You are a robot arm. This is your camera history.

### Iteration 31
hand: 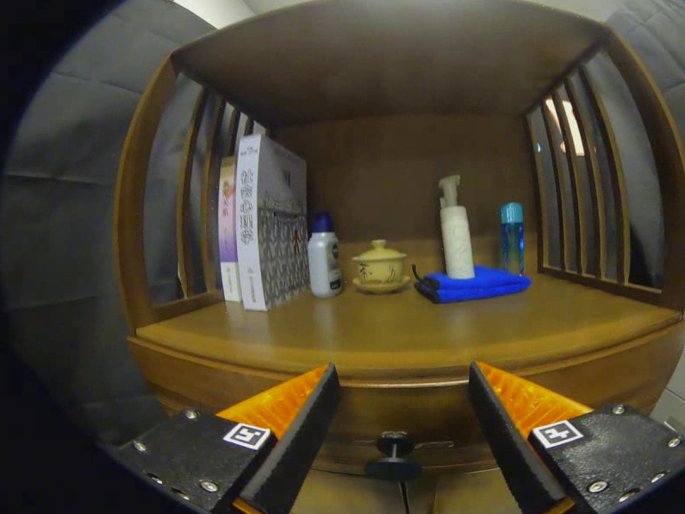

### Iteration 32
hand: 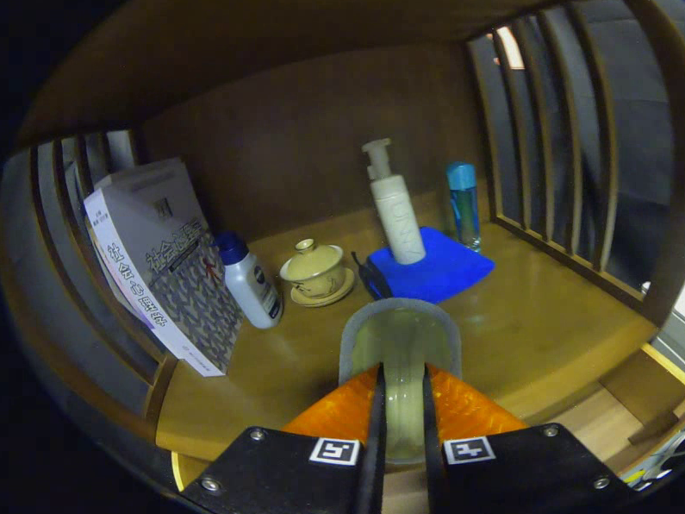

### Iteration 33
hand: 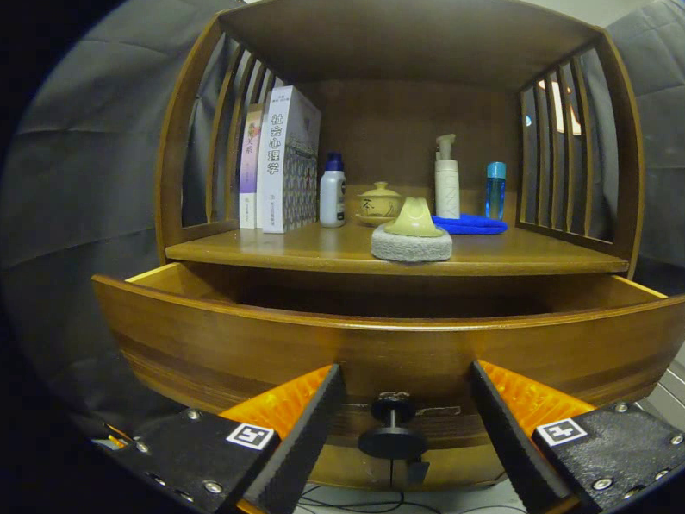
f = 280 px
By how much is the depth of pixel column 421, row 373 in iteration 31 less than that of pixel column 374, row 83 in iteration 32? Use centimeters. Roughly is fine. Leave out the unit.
17
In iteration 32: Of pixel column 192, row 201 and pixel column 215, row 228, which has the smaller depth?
pixel column 192, row 201
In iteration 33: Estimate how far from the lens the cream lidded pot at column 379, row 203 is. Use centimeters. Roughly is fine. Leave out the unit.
44
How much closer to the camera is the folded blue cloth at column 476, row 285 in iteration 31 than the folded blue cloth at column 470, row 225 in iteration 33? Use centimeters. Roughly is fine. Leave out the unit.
7
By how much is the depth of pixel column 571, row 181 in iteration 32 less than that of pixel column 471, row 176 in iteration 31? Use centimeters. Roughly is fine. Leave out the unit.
25
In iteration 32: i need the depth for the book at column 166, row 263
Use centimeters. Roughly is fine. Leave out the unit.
24
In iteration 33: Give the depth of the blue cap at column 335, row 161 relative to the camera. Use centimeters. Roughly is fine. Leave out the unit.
44
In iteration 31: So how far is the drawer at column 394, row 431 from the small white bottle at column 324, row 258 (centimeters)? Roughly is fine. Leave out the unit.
27
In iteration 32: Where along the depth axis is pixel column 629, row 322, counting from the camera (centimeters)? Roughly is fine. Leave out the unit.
15
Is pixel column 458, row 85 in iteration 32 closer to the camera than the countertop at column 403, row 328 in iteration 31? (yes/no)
No.
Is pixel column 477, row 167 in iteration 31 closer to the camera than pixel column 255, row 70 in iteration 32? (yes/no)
No.
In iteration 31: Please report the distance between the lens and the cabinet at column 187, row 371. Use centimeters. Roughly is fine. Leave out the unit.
19
